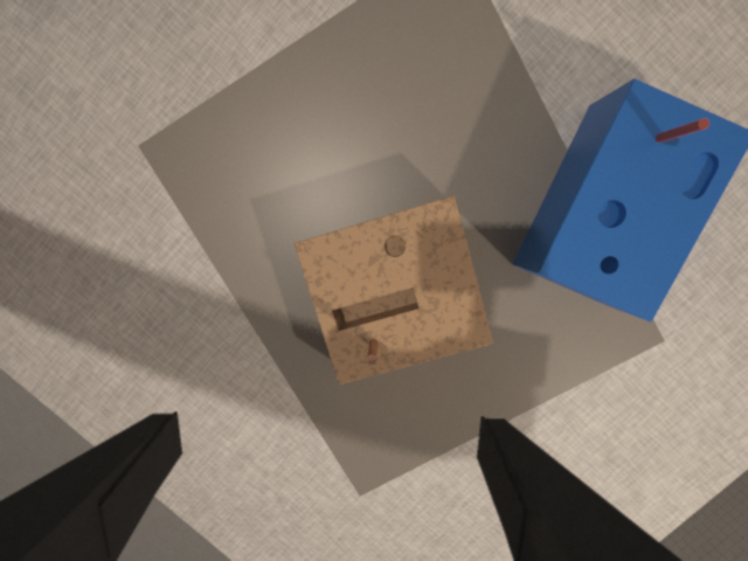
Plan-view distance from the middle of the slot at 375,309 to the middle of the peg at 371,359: 2 centimeters
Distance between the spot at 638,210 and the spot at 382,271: 16 centimeters
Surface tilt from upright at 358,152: 90°
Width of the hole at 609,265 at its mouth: 1 centimeter
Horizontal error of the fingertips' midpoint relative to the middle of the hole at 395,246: 5 centimeters
